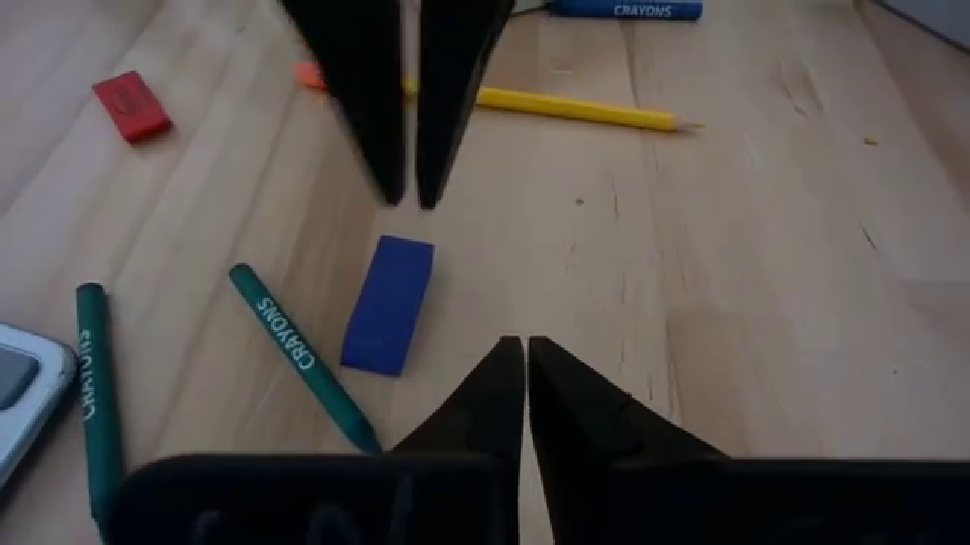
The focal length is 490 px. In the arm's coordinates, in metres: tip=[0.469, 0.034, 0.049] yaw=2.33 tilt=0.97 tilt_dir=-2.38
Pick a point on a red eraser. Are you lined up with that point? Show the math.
Red eraser: at (132, 105)
Where the gripper would land if it went straight down: (521, 437)
Error right in the picture ≈ -0.169 m
Error up in the picture ≈ 0.140 m
Picture right, in the arm's axes = (cos(yaw), sin(yaw)) = (cos(2.33), sin(2.33)) = (-0.688, 0.725)
Picture up, in the arm's axes = (-sin(yaw), cos(yaw)) = (-0.725, -0.688)
Move = error right * picture right + error up * picture up = -0.169 * (-0.688, 0.725) + 0.140 * (-0.725, -0.688) = (0.015, -0.219) m
New position = tip + move = (0.469, 0.034) + (0.015, -0.219) = (0.484, -0.185) m
Distance to move = sqrt(0.015^2 + (-0.219)^2) = 0.220 m
Lined up (within 0.02 m)? 0.220 >= 0.02, so no
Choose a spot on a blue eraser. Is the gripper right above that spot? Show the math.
Blue eraser: at (385, 303)
Where the gripper would land if it went straight down: (521, 437)
Error right in the picture ≈ -0.045 m
Error up in the picture ≈ 0.041 m
Picture right, in the arm's axes = (cos(yaw), sin(yaw)) = (cos(2.33), sin(2.33)) = (-0.688, 0.725)
Picture up, in the arm's axes = (-sin(yaw), cos(yaw)) = (-0.725, -0.688)
Move = error right * picture right + error up * picture up = -0.045 * (-0.688, 0.725) + 0.041 * (-0.725, -0.688) = (0.001, -0.061) m
New position = tip + move = (0.469, 0.034) + (0.001, -0.061) = (0.470, -0.027) m
Distance to move = sqrt(0.001^2 + (-0.061)^2) = 0.061 m
Lined up (within 0.02 m)? 0.061 >= 0.02, so no
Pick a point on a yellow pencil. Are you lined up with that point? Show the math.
Yellow pencil: at (561, 105)
Where the gripper would land if it went straight down: (521, 437)
Error right in the picture ≈ 0.023 m
Error up in the picture ≈ 0.146 m
Picture right, in the arm's axes = (cos(yaw), sin(yaw)) = (cos(2.33), sin(2.33)) = (-0.688, 0.725)
Picture up, in the arm's axes = (-sin(yaw), cos(yaw)) = (-0.725, -0.688)
Move = error right * picture right + error up * picture up = 0.023 * (-0.688, 0.725) + 0.146 * (-0.725, -0.688) = (-0.122, -0.084) m
New position = tip + move = (0.469, 0.034) + (-0.122, -0.084) = (0.347, -0.050) m
Distance to move = sqrt((-0.122)^2 + (-0.084)^2) = 0.148 m
Lined up (within 0.02 m)? 0.148 >= 0.02, so no
